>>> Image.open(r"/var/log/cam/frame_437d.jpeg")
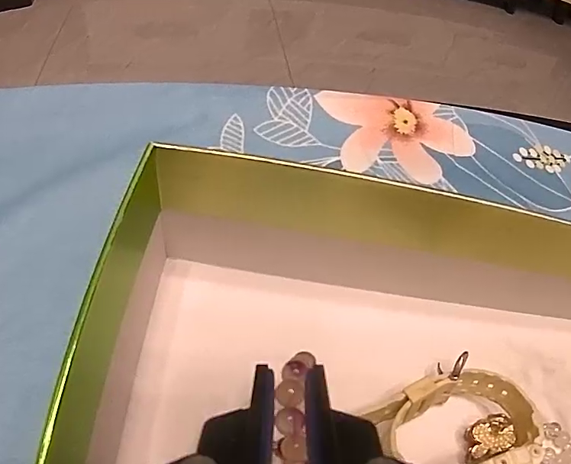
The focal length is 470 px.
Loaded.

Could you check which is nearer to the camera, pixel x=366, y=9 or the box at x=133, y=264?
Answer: the box at x=133, y=264
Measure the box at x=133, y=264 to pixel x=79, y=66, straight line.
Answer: 107.5 cm
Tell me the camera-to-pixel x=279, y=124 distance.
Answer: 28.3 cm
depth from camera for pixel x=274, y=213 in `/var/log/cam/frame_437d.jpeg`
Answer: 18.0 cm
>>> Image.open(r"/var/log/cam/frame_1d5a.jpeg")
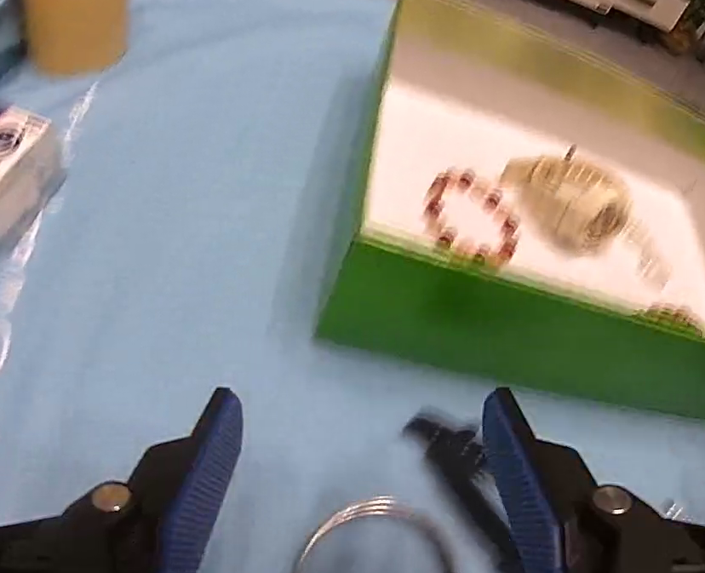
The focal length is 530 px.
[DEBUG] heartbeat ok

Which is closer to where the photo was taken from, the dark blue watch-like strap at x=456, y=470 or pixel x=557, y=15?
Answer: the dark blue watch-like strap at x=456, y=470
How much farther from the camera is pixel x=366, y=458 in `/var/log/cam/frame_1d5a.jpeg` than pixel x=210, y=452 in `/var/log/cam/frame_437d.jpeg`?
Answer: 10.6 cm
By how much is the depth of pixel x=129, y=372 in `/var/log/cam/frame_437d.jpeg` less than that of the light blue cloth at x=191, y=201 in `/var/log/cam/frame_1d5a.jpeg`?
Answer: 6.7 cm
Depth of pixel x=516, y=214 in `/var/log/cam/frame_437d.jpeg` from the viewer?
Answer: 16.6 cm
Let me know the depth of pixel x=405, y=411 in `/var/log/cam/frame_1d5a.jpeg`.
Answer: 20.6 cm
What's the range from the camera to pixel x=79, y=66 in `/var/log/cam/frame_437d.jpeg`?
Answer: 103.3 cm
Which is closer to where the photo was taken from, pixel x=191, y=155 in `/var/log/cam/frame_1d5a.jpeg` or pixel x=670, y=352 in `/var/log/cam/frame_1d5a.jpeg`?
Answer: pixel x=670, y=352 in `/var/log/cam/frame_1d5a.jpeg`
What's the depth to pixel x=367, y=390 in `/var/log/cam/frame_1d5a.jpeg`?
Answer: 20.7 cm
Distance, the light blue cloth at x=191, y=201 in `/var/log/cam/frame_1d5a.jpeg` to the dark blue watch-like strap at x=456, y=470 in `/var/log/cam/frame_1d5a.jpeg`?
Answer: 16.5 cm
